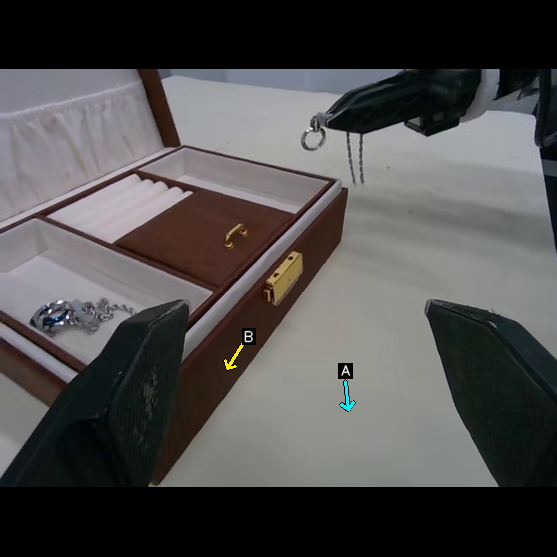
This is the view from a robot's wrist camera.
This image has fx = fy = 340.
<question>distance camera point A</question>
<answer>179 millimetres</answer>
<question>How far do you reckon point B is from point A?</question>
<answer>67 millimetres</answer>
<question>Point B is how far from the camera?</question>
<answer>173 millimetres</answer>
